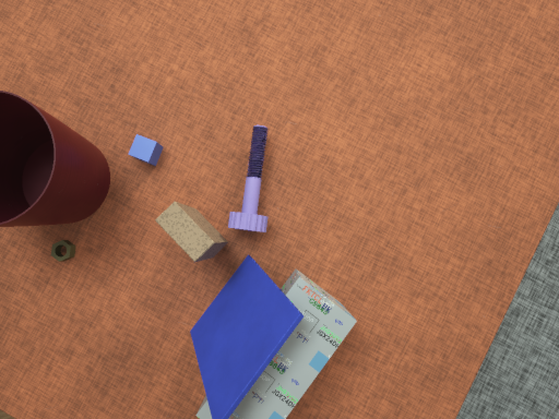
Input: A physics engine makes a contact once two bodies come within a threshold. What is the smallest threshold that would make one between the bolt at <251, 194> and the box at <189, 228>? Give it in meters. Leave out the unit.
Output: 0.012
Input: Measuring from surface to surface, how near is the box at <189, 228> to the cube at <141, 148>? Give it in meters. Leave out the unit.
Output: 0.063
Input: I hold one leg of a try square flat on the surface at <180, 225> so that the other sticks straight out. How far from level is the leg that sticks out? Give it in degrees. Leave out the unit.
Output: 90
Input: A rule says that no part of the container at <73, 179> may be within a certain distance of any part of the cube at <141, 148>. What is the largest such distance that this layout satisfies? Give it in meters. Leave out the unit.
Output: 0.028
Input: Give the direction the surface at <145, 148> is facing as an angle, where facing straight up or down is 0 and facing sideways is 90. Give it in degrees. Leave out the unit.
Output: 1
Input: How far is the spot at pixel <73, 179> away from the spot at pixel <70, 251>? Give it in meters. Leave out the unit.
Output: 0.102
